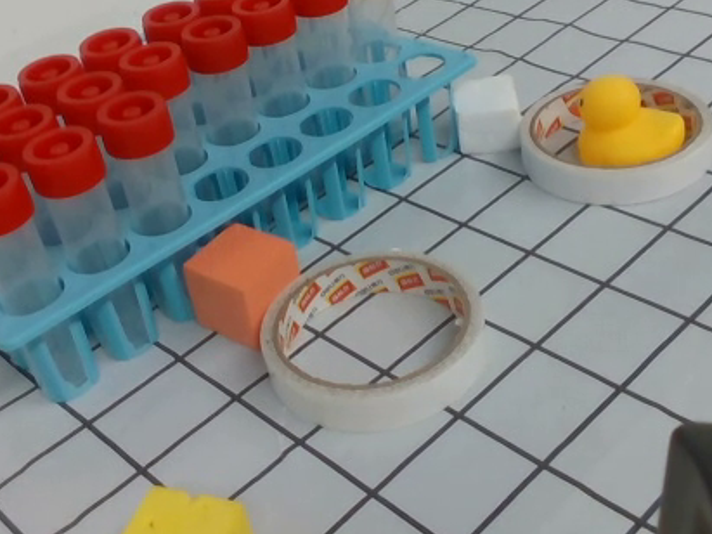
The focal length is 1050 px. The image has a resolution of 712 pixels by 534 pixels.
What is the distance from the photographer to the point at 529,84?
605 millimetres

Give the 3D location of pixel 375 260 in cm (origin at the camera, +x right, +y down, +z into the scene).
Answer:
(0.8, -0.3, 46.6)

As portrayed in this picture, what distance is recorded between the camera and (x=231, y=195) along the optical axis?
0.48 metres

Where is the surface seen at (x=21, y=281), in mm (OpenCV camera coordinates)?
(-130, 6, 410)

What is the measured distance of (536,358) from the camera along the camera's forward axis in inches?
16.74

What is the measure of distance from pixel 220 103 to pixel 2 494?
7.64 inches

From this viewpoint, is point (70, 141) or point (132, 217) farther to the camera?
point (132, 217)

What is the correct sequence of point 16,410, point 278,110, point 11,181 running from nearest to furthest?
point 11,181, point 16,410, point 278,110

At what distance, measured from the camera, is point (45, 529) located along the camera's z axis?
39.1 cm

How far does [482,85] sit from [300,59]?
10.2cm

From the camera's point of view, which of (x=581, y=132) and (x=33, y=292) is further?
(x=581, y=132)

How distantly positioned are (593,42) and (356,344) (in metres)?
0.29

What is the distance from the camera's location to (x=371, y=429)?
1.326 ft

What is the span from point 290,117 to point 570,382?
191mm

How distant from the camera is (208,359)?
1.494 feet

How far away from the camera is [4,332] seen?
0.41 meters

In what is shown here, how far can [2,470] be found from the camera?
419mm

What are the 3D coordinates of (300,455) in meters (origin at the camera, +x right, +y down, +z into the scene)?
(-0.021, 0.071, 0.402)

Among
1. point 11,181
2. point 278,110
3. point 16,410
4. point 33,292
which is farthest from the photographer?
point 278,110

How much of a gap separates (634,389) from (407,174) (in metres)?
0.19

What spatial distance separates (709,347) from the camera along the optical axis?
0.42 meters

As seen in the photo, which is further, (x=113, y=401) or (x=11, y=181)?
(x=113, y=401)
